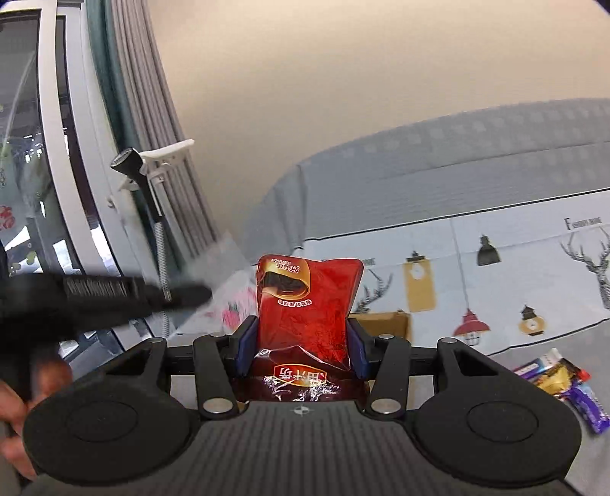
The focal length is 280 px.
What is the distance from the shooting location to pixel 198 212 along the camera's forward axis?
112.3 centimetres

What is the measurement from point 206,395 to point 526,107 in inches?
33.83

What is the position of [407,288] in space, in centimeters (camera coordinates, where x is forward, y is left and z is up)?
(58.4, -22.3, -6.7)

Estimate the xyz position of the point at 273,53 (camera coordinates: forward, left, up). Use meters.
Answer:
(0.812, 0.110, 0.716)

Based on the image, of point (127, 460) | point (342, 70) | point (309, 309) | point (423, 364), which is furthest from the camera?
point (342, 70)

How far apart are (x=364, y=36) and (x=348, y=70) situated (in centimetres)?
13.4

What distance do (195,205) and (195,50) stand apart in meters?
0.69

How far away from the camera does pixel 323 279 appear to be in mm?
133

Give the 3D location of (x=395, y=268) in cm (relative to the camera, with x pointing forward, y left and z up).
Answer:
(60.9, -20.1, -2.6)

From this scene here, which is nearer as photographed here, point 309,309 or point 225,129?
point 309,309

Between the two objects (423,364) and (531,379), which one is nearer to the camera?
(423,364)

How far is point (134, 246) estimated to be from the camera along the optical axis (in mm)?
1078

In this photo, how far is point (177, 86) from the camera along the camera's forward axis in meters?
0.99

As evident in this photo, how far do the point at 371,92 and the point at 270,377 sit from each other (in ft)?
2.88

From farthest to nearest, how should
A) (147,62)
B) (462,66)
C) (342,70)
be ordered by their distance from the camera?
1. (147,62)
2. (342,70)
3. (462,66)

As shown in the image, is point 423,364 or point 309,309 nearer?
point 423,364

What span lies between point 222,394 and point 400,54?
94.0cm

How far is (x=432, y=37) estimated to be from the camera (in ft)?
1.97

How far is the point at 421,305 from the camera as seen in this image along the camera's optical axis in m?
0.56

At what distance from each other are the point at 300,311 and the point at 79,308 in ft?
0.37

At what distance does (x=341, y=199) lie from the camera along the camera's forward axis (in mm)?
710

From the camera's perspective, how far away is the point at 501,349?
41.9 cm

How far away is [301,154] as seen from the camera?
0.92 meters
